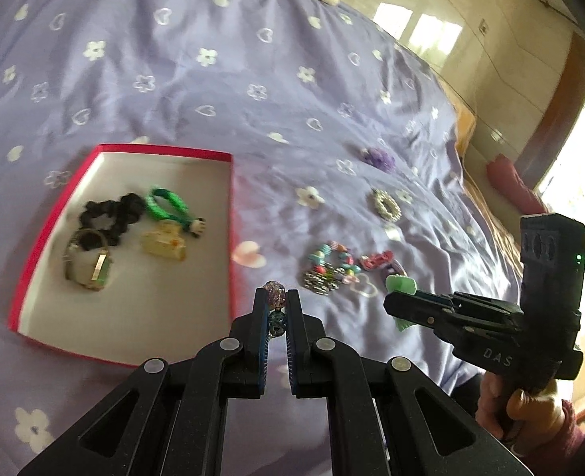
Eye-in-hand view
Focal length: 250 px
The camera sees the spot at pixel x=430, y=269 at a depth of 34.5 cm.
The direct distance between the spot at pixel x=444, y=320 and the spot at pixel x=190, y=395 works out to 14.9 cm.
From the camera's viewpoint, the closer of the spot at pixel x=227, y=290 and the spot at pixel x=444, y=320 is the spot at pixel x=444, y=320.
Between the spot at pixel x=318, y=65 and the spot at pixel x=308, y=369, the one more in the foreground is the spot at pixel x=308, y=369.
In camera coordinates, the spot at pixel x=165, y=234 has a depth of 22.0 cm.
The distance between the lens and the spot at pixel x=190, y=395 is 5.3 cm.
distance from the spot at pixel x=227, y=290 to the spot at pixel x=430, y=269 is roughly 30.5 cm
